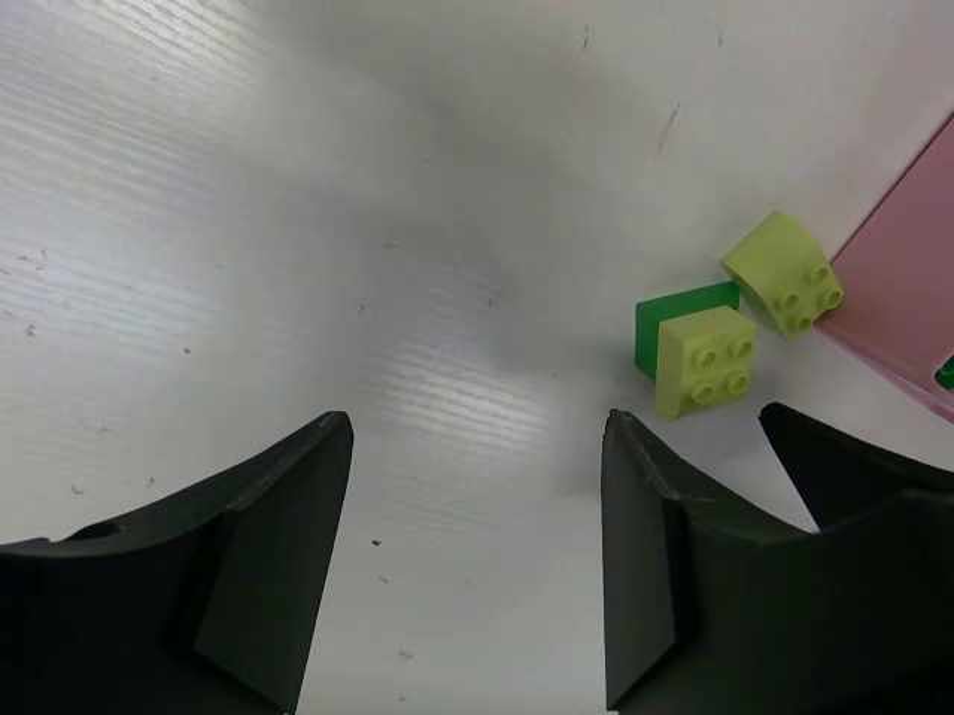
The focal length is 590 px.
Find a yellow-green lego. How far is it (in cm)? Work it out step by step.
Location: (780, 267)
Edge pixels: (750, 232), (818, 317)
Apparent size = sqrt((818 - 750)^2 + (317 - 232)^2) = 109 px
Actual size: about 4.9 cm
Depth = focal length * actual size / apparent size = 590 * 4.9 / 109 = 26.5 cm
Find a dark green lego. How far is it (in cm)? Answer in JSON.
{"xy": [653, 312], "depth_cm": 25.4}
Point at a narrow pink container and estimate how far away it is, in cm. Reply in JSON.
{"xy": [892, 321], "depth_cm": 23.7}
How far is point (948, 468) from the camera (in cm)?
38.1
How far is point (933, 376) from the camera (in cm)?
21.6
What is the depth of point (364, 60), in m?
0.18
